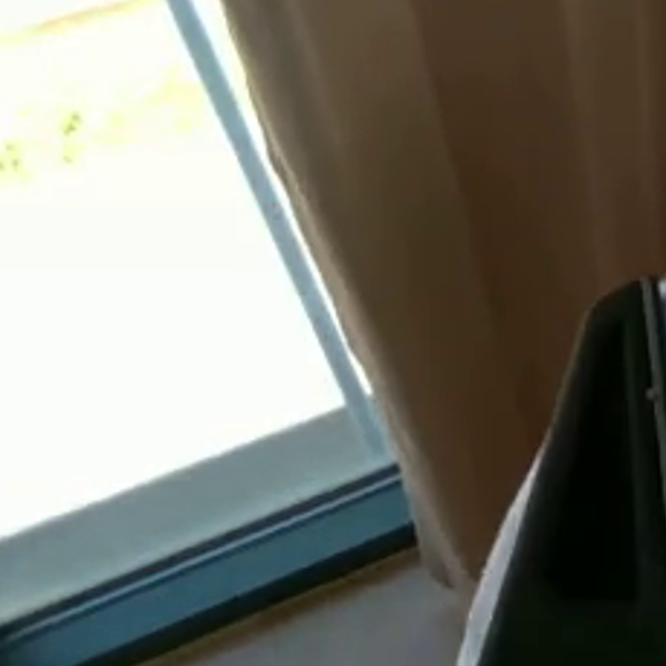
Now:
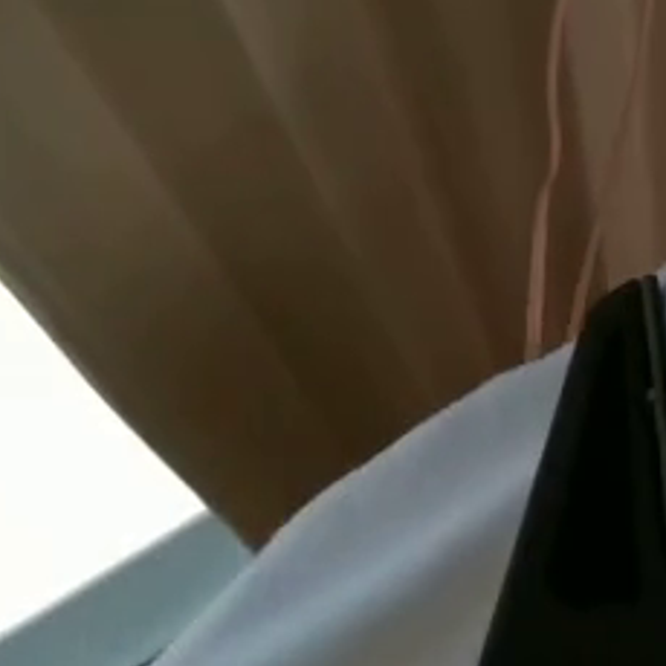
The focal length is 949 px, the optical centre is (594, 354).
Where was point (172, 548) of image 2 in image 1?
[285, 423]
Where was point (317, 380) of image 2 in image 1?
[495, 251]
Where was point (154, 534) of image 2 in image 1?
[273, 403]
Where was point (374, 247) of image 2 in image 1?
[596, 110]
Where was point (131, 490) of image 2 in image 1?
[262, 353]
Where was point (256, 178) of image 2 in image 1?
[503, 3]
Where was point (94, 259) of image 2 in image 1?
[331, 51]
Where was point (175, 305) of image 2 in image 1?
[389, 127]
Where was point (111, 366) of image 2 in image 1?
[320, 173]
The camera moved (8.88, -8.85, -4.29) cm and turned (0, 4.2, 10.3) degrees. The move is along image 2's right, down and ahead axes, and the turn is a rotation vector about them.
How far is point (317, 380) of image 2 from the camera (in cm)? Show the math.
In image 1: (495, 251)
Lens distortion: small
Corrected for the turn = (495, 251) rotated by (0, -4.2, -10.3) degrees = (407, 276)
Parallax in y = 276 − 380 = -104 px
Pixels from centre = 276 − 354 = -78 px
Depth = (focal length × move down − pixels from centre × move ahead) ÷ parallax = (949 × (-8.85) − (-78) × (-4.29)) ÷ (-104) = (-8398.65 − 334.62) ÷ (-104) = -8733.27 ÷ (-104) = 84.0 cm
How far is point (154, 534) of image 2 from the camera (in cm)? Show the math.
In image 1: (273, 403)
Lens distortion: small
Corrected for the turn = (273, 403) rotated by (0, -4.2, -10.3) degrees = (208, 469)
Parallax in y = 469 − 534 = -65 px
Pixels from centre = 469 − 354 = 115 px
Depth = (focal length × move down − pixels from centre × move ahead) ÷ parallax = (949 × (-8.85) − 115 × (-4.29)) ÷ (-65) = (-8398.65 − (-493.35)) ÷ (-65) = -7905.3 ÷ (-65) = 121.6 cm
